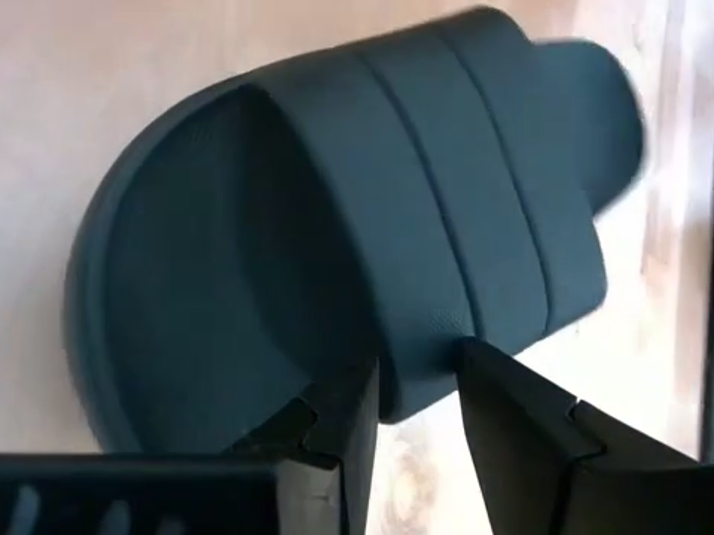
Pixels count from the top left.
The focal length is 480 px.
* **depth to pixel x=231, y=418:** 12cm
* **depth to pixel x=103, y=492:** 3cm
* **depth to the wide strap @ x=424, y=351:** 10cm
* **depth to pixel x=438, y=473:** 17cm
* **depth to pixel x=574, y=403:** 7cm
* **depth to pixel x=173, y=61:** 13cm
* **pixel x=48, y=385 z distance from camera:** 10cm
* **d(pixel x=574, y=403, the wide strap @ x=424, y=351):** 3cm
